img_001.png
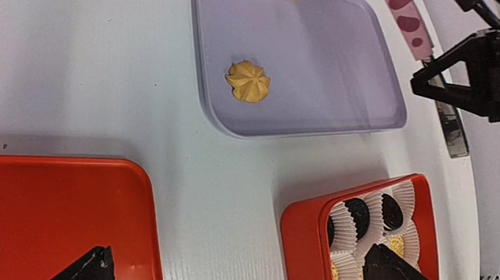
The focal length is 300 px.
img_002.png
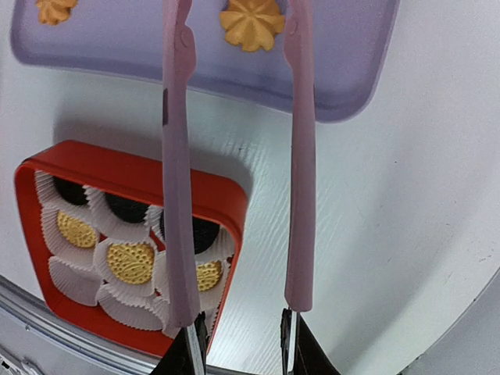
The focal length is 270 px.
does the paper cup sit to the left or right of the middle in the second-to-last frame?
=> right
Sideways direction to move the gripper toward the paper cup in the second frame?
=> left
